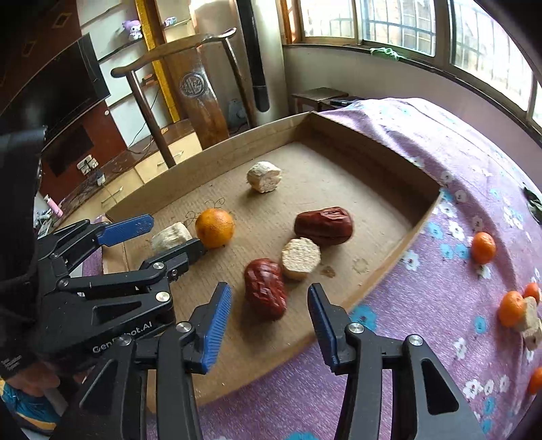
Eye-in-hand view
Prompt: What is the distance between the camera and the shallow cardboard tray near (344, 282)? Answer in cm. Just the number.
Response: 15.3

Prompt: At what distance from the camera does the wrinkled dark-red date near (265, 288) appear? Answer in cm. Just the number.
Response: 13.2

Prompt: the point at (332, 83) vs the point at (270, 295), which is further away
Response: point at (332, 83)

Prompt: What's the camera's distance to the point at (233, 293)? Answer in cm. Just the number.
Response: 15.6

